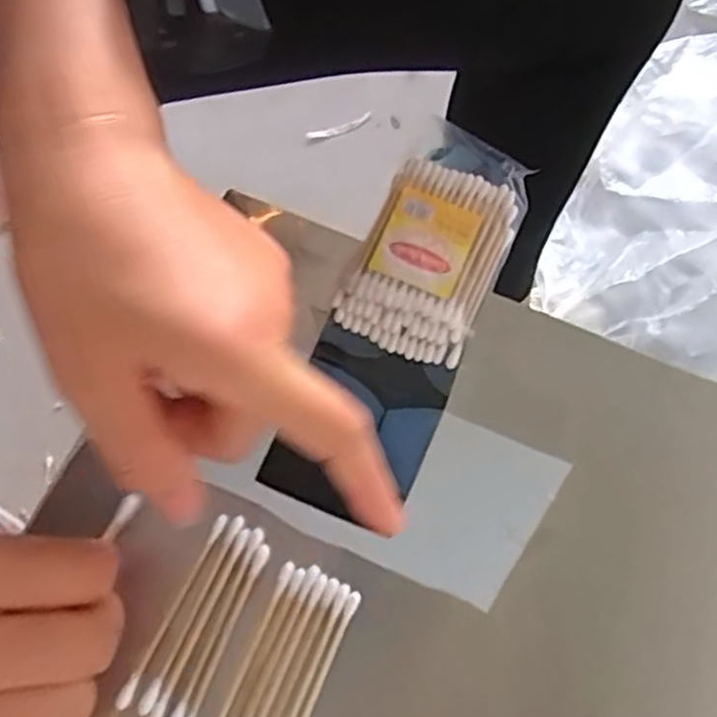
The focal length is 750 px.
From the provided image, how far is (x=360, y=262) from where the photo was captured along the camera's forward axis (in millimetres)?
338

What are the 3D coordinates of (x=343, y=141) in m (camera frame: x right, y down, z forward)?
(-0.017, -0.272, 0.916)

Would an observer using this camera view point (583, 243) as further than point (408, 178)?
Yes

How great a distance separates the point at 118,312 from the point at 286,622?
0.491ft

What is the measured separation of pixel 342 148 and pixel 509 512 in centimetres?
69.0

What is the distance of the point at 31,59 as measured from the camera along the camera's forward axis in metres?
0.231

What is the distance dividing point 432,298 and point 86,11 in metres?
0.174

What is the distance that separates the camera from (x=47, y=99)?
0.229 m

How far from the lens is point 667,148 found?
0.792 meters

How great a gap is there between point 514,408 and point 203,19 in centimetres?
21.1

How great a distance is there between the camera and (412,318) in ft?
1.090

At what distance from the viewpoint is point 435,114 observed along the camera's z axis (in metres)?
0.872

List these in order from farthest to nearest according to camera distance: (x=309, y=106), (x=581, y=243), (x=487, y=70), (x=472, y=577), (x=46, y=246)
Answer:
1. (x=309, y=106)
2. (x=581, y=243)
3. (x=487, y=70)
4. (x=472, y=577)
5. (x=46, y=246)

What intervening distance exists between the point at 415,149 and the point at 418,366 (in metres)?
0.625

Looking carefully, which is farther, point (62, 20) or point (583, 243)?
point (583, 243)

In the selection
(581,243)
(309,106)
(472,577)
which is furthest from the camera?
(309,106)

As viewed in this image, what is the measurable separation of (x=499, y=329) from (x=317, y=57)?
0.254 meters

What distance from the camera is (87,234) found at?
22.0 cm

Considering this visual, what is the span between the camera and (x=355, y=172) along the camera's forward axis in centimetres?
92.2

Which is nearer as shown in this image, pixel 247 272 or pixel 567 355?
pixel 247 272

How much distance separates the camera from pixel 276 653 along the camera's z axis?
0.305 m

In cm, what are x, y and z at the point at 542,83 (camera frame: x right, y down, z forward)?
(11.4, -17.0, 43.7)

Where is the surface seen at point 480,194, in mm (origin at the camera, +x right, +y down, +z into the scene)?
(58, -77, 340)
